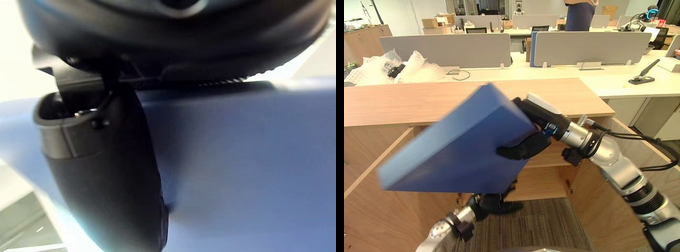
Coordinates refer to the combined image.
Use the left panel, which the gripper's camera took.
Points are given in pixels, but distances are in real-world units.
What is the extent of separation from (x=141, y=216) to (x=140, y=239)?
0.01m

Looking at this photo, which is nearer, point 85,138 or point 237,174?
point 85,138

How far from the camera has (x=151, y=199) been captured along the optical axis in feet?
0.23

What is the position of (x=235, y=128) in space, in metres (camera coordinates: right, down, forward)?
(0.032, 0.001, 0.078)

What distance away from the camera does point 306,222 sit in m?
0.10

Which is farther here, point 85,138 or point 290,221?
point 290,221

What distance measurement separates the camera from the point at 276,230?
108 mm

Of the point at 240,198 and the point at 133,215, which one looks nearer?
the point at 133,215

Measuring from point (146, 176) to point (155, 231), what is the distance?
0.03m

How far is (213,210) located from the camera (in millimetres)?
104

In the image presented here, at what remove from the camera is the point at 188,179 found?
95 mm

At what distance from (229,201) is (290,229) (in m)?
0.05

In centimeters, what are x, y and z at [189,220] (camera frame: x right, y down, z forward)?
(1.2, 6.5, 11.1)

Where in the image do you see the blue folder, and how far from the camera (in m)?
(247, 157), 0.085 m

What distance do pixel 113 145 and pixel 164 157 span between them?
41mm

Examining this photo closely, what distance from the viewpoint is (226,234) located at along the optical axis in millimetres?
114

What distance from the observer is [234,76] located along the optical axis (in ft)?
0.21

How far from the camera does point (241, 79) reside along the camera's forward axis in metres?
0.07
